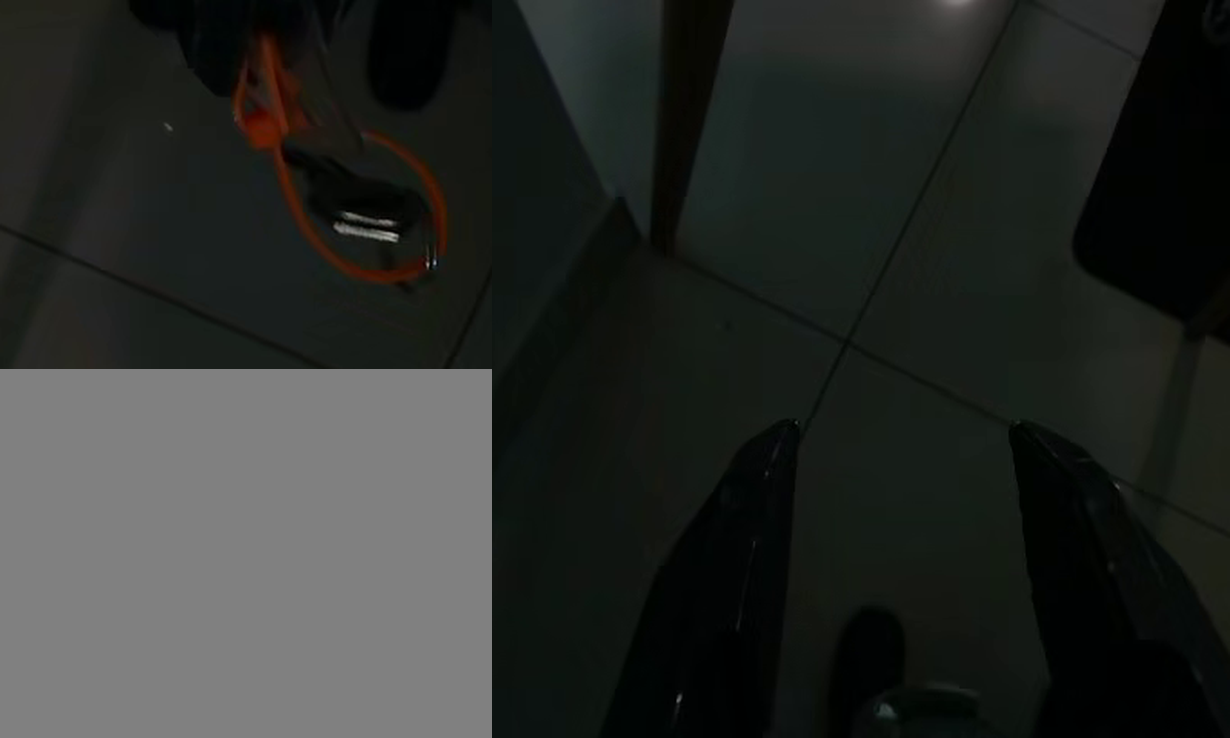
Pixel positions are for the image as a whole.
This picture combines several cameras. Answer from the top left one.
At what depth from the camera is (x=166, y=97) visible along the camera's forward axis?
688 millimetres

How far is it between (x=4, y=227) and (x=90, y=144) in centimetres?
11.3

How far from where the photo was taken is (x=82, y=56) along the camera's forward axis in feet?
2.250

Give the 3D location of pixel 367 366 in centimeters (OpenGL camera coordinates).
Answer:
(11.7, -17.7, -73.7)

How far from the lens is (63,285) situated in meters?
0.689

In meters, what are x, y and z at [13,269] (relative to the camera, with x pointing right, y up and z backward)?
(-0.222, -0.081, -0.687)

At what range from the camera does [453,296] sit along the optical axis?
73.1 centimetres

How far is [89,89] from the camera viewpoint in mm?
685

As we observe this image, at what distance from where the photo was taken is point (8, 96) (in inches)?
26.78

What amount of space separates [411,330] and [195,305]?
211mm

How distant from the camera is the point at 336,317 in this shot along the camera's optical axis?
72.6cm

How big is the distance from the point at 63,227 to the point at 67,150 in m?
0.073

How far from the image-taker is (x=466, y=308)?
0.737 metres

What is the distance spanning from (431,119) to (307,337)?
0.795ft
